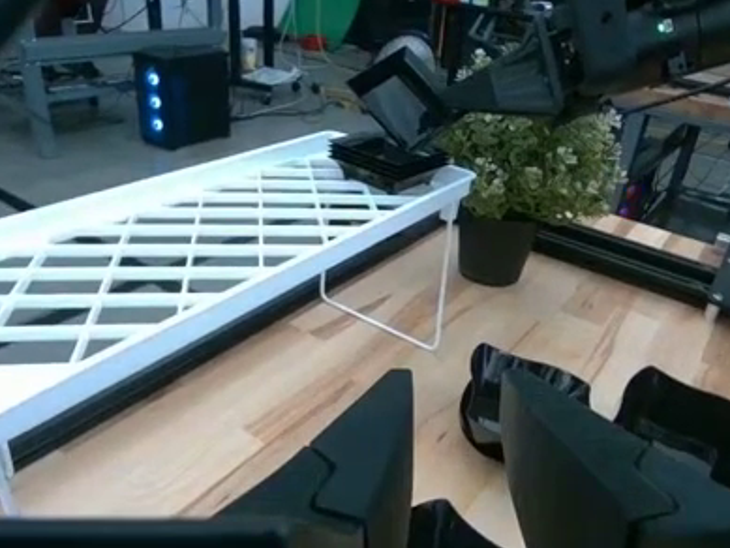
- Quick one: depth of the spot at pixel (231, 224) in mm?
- roughly 343mm
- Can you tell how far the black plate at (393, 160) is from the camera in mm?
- roughly 403mm
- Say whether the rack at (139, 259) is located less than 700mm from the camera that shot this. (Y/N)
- Y
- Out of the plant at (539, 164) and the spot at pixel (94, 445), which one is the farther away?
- the plant at (539, 164)
